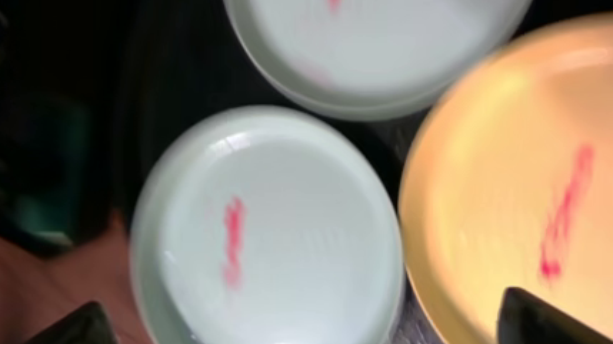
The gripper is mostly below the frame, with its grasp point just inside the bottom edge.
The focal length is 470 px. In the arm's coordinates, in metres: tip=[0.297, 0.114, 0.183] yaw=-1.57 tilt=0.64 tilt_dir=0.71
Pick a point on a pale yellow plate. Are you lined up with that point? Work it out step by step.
Pale yellow plate: at (576, 189)
Spot straight below the gripper: (433, 241)
Error right in the image: about 0.068 m
Error up in the image: about 0.029 m
Image right, in the arm's axes = (cos(yaw), sin(yaw)) = (cos(-1.57), sin(-1.57)) = (0.001, -1.000)
Image up, in the arm's axes = (-sin(yaw), cos(yaw)) = (1.000, 0.001)
Move = error right * image right + error up * image up = 0.068 * (0.001, -1.000) + 0.029 * (1.000, 0.001) = (0.029, -0.068) m
Goal = tip + move = (0.297, 0.114) + (0.029, -0.068) = (0.326, 0.046) m
Length of the move = sqrt(0.029^2 + (-0.068)^2) = 0.074 m
Lined up (within 0.02 m)? 0.074 >= 0.02, so no
